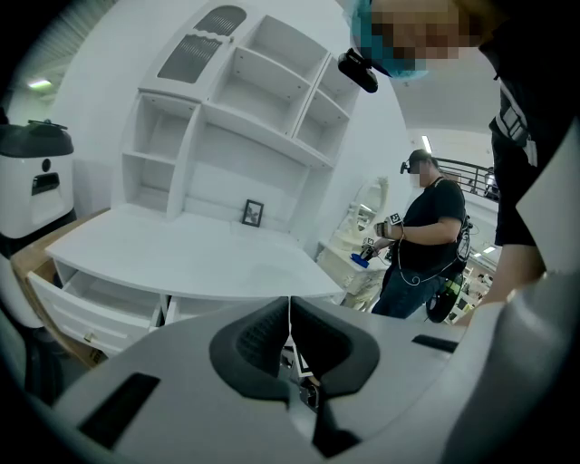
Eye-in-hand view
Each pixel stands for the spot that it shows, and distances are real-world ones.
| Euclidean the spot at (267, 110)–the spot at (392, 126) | 59.3 inches |
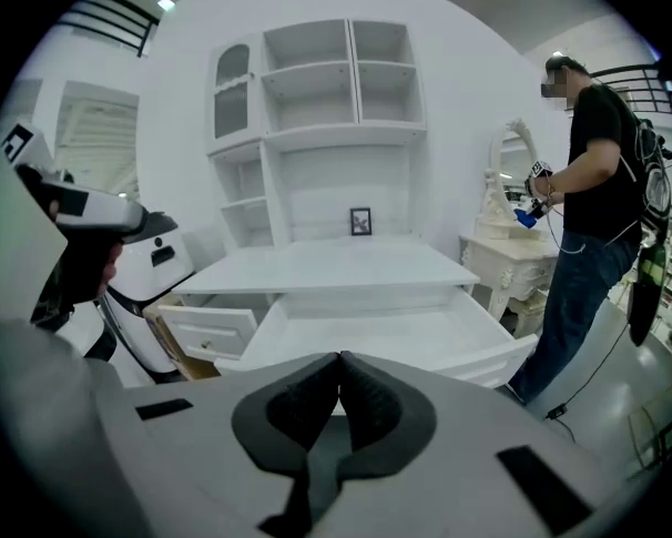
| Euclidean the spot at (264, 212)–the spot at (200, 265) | 29.7 inches |
